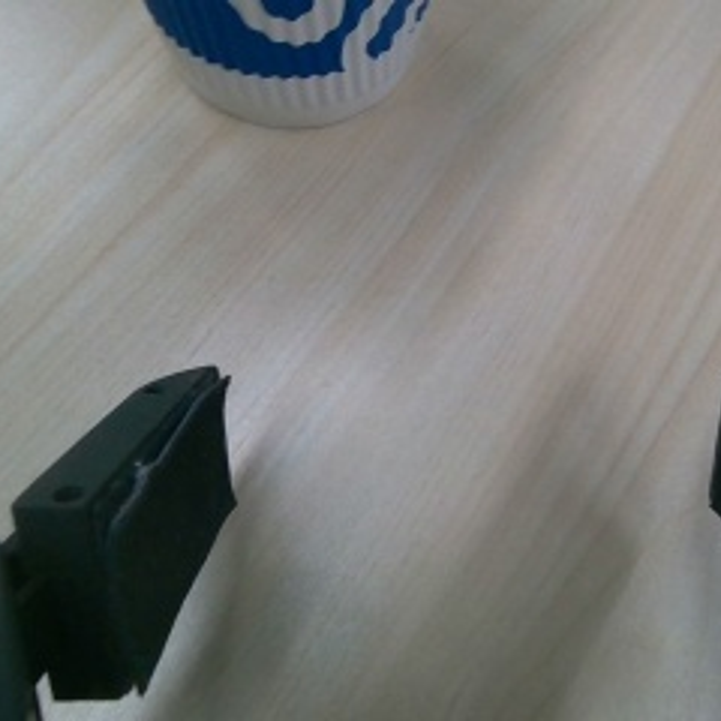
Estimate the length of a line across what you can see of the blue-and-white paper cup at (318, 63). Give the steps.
Physical span ≈ 4.8 cm
Opposite edges: (181, 63), (410, 63)
Apparent span = 410 - 181 = 229 px
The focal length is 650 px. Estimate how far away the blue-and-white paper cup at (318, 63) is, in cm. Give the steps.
Distance = focal length * physical span / apparent span = 650 * 4.8 / 229 = 13.6 cm
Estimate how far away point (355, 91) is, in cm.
13.8
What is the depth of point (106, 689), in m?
0.064
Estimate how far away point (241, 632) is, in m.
0.102
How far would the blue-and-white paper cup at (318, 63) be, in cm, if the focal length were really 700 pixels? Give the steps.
Distance = focal length * physical span / apparent span = 700 * 4.8 / 229 = 14.7 cm
